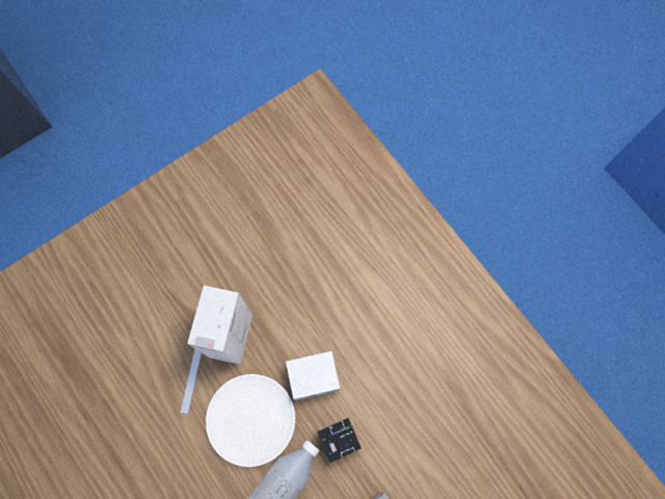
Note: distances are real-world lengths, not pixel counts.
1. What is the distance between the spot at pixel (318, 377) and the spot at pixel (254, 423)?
roughly 15 cm
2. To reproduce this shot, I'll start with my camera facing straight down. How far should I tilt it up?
roughly 17°
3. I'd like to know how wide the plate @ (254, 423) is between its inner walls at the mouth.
roughly 16 cm
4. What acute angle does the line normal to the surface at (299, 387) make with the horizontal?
roughly 90°
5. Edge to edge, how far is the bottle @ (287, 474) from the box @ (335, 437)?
roughly 1 cm
